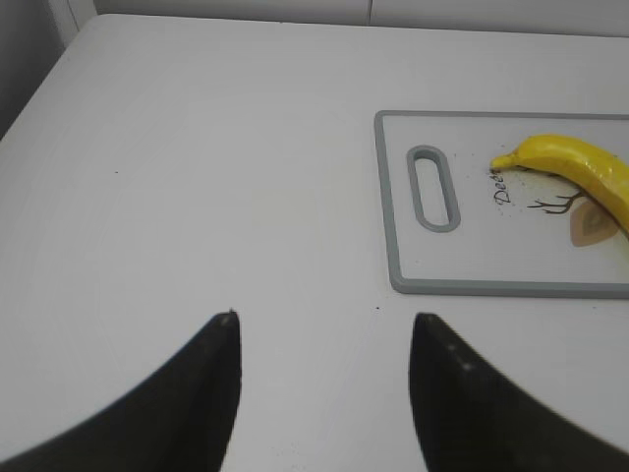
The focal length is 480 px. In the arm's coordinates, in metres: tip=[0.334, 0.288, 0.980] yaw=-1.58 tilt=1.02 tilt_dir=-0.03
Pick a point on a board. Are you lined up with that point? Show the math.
Board: pixel (388, 226)
Going straight down, the gripper lands: below the image
Error right in the image: about 0.068 m
Error up in the image: about 0.211 m
Image right, in the arm's axes = (cos(yaw), sin(yaw)) = (cos(-1.58), sin(-1.58)) = (-0.009, -1.000)
Image up, in the arm's axes = (-sin(yaw), cos(yaw)) = (1.000, -0.009)
Move = error right * image right + error up * image up = 0.068 * (-0.009, -1.000) + 0.211 * (1.000, -0.009) = (0.210, -0.070) m
Goal = tip + move = (0.334, 0.288) + (0.210, -0.070) = (0.544, 0.218) m
Distance to move = sqrt(0.210^2 + (-0.070)^2) = 0.221 m
Lined up (within 0.02 m)? 0.221 >= 0.02, so no
